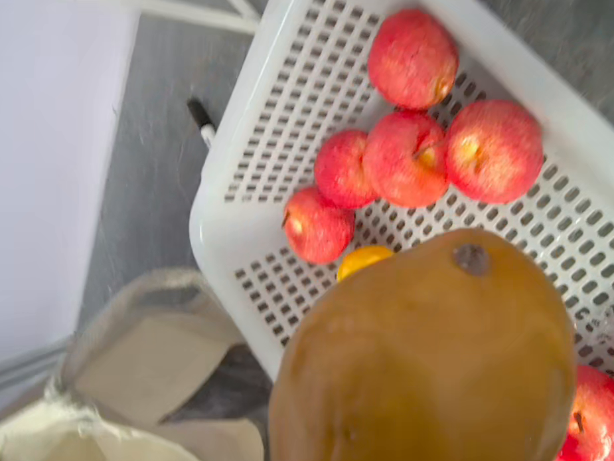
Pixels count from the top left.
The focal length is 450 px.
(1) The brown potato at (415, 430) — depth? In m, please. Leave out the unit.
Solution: 0.069
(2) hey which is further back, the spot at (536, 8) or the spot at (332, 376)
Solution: spot at (536, 8)
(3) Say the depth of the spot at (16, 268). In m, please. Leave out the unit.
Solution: 0.774
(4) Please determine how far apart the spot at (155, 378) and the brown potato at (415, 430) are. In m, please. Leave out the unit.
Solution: 0.354
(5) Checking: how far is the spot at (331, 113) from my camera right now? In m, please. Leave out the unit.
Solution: 0.333
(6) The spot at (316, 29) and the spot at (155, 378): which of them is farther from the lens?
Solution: spot at (155, 378)
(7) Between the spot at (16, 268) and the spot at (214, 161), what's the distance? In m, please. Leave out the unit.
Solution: 0.575
